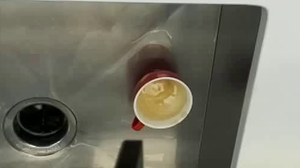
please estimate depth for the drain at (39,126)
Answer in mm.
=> 728
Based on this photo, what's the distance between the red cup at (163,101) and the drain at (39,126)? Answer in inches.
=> 8.3
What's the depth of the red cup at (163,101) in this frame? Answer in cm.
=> 71.6
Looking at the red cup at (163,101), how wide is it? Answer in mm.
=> 92
